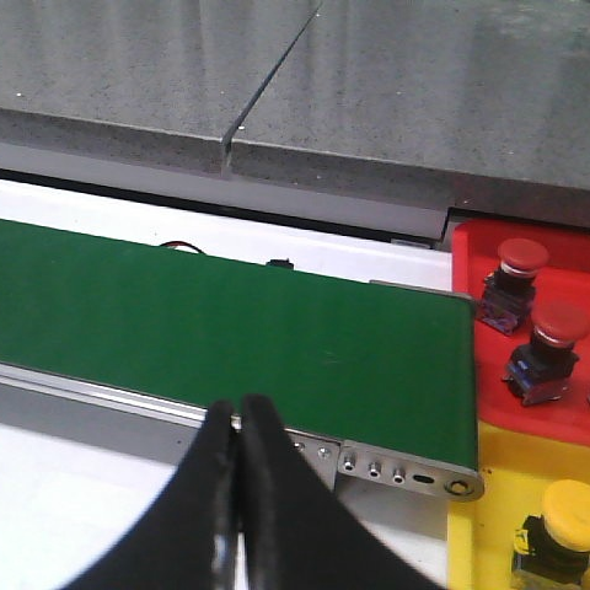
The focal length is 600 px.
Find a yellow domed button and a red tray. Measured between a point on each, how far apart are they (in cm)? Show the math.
Yellow domed button: pixel (580, 519), depth ~ 31.2 cm
Red tray: pixel (586, 273), depth ~ 57.9 cm
Offset across the image ~ 20.3 cm
Depth offset = 57.9 - 31.2 = 26.7 cm
Distance = sqrt(offset across the image**2 + depth offset**2) = sqrt(20.3**2 + 26.7**2) = 33.5 cm
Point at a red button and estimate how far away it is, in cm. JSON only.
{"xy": [564, 322], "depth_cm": 42.1}
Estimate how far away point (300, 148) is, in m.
0.58
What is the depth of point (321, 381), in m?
0.39
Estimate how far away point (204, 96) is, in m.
0.68
